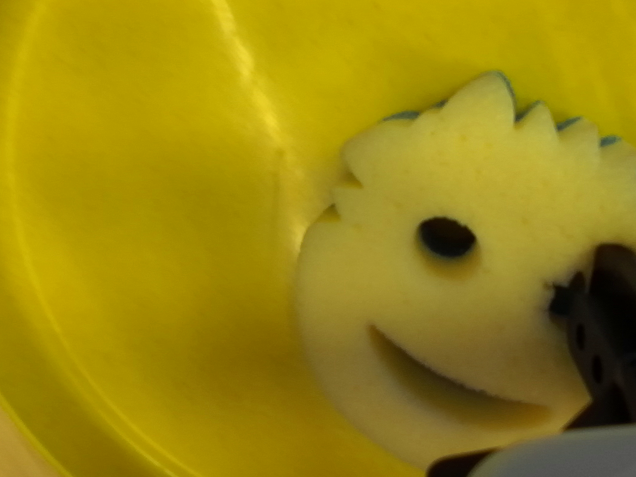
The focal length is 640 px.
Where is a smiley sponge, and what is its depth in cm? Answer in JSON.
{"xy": [484, 197], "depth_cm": 15.5}
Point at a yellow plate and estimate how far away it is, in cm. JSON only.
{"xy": [146, 89], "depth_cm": 19.1}
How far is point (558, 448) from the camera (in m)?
0.08
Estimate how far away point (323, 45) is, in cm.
17.9
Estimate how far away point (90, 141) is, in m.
0.20
